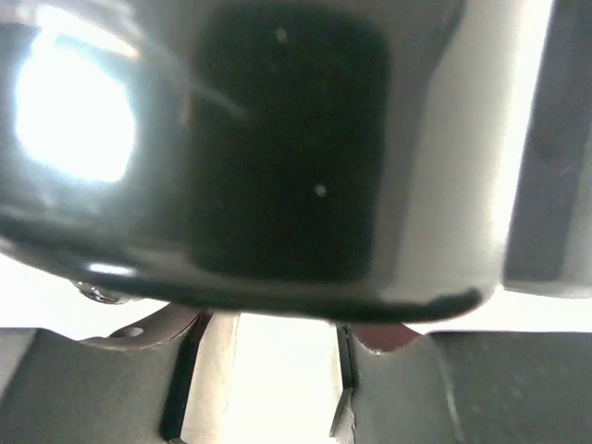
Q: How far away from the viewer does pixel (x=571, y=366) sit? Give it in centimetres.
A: 3.2cm.
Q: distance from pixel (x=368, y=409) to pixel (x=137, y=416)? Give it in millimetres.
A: 34mm.
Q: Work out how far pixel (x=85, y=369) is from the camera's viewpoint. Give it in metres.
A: 0.038m.
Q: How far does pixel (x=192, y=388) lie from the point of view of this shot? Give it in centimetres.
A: 6.6cm.
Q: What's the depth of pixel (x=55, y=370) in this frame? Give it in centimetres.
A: 3.4cm.
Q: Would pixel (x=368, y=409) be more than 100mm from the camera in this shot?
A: No.
